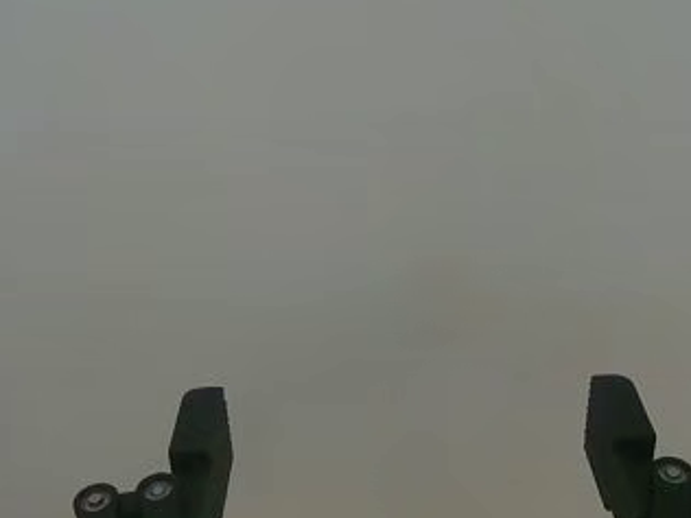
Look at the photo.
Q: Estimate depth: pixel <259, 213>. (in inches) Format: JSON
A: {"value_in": 9.7}
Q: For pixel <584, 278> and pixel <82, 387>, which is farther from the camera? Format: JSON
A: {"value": "pixel <82, 387>"}
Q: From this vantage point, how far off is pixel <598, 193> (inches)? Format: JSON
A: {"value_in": 9.0}
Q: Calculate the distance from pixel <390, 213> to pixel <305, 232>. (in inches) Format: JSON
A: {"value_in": 1.0}
